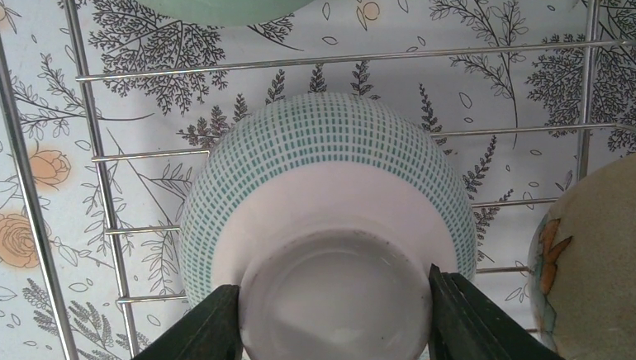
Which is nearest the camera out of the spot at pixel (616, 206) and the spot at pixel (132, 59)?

spot at pixel (616, 206)

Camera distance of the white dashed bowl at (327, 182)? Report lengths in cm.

9.7

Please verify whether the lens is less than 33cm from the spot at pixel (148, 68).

yep

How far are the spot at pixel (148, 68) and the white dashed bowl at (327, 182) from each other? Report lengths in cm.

10.9

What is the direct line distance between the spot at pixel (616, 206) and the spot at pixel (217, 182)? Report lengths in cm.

11.9

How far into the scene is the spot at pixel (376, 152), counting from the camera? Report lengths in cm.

10.2

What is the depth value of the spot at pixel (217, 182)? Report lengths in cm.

10.8

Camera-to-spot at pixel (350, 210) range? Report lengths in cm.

9.5

